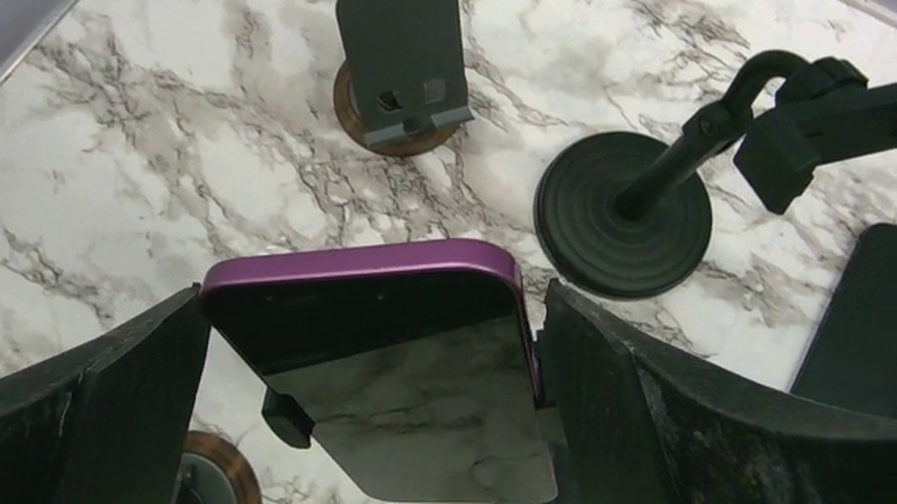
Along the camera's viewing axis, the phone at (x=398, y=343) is 0.143 m out.
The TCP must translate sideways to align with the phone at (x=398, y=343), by 0.006 m right.
